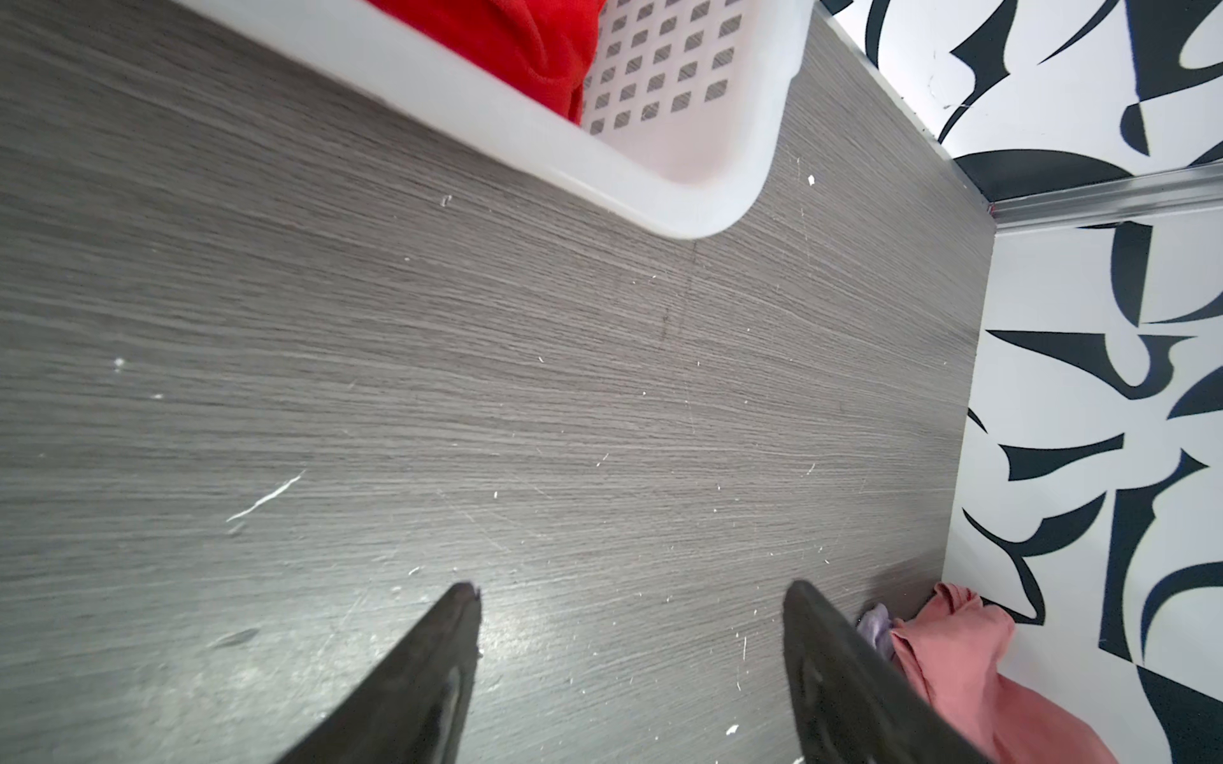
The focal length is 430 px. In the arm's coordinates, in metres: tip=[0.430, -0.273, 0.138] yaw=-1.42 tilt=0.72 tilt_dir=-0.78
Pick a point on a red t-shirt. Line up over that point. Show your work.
Red t-shirt: pixel (504, 40)
Spot straight below the gripper: (466, 473)
Error right in the picture ≈ 0.003 m
Error up in the picture ≈ 0.153 m
Picture right, in the arm's axes = (cos(yaw), sin(yaw)) = (cos(-1.42), sin(-1.42)) = (0.150, -0.989)
Picture up, in the arm's axes = (-sin(yaw), cos(yaw)) = (0.989, 0.150)
Move = error right × picture right + error up × picture up = 0.003 × (0.150, -0.989) + 0.153 × (0.989, 0.150) = (0.152, 0.020) m
New position = tip + move = (0.430, -0.273) + (0.152, 0.020) = (0.582, -0.253) m
Distance to move = √(0.152² + 0.020²) = 0.153 m
Lined up before moving (within 0.02 m)? 0.153 ≥ 0.02, so no
